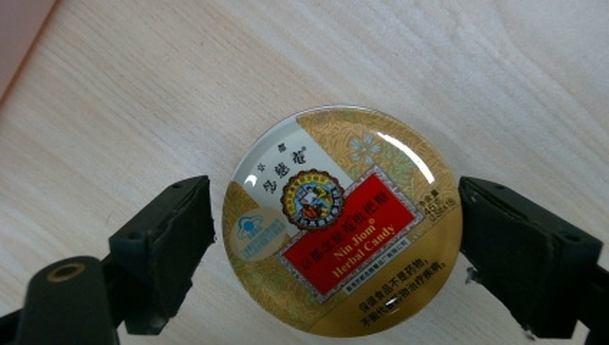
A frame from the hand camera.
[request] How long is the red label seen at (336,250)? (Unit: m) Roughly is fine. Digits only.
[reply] 0.04
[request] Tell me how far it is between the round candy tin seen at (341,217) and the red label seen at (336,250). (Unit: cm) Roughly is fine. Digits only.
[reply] 1
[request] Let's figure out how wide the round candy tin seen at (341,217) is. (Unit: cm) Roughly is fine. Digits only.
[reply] 7
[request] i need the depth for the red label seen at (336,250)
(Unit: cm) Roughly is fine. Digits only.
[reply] 9
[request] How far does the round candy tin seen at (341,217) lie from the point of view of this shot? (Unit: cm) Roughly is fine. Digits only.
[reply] 9
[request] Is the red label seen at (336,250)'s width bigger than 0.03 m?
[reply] no
